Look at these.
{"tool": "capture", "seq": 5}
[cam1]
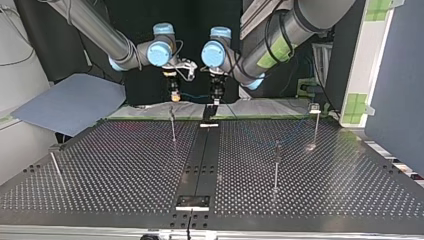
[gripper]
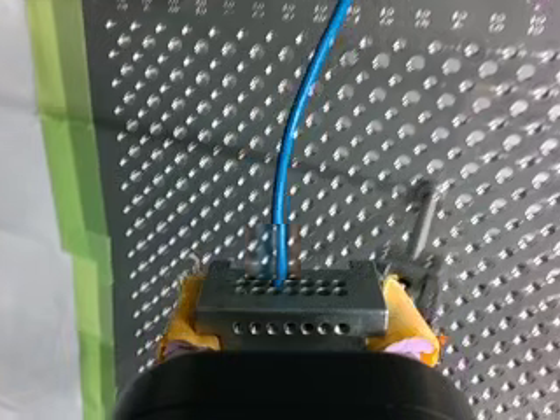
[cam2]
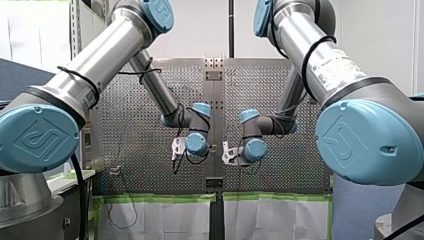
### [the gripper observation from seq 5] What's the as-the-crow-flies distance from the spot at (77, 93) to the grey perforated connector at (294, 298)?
343mm

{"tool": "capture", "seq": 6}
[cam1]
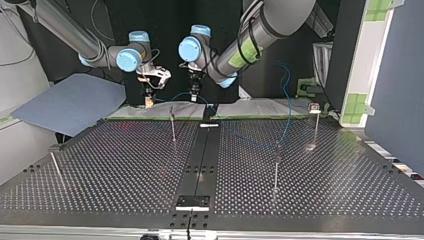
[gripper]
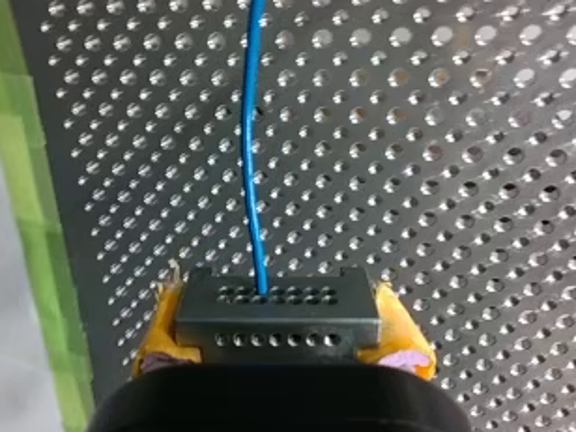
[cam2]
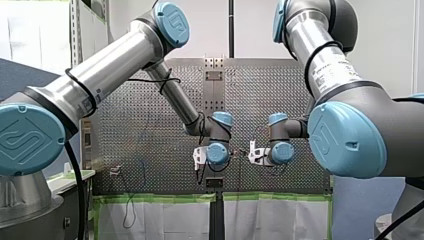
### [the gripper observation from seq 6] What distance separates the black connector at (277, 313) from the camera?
114mm

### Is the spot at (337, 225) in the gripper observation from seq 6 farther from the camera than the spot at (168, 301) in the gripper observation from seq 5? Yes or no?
No

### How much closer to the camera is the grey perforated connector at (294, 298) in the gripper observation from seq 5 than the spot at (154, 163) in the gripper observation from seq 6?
246mm

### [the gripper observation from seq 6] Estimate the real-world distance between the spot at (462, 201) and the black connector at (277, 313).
227mm

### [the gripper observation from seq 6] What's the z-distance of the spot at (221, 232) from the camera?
371mm

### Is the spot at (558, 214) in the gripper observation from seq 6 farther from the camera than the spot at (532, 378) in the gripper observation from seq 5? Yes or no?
No

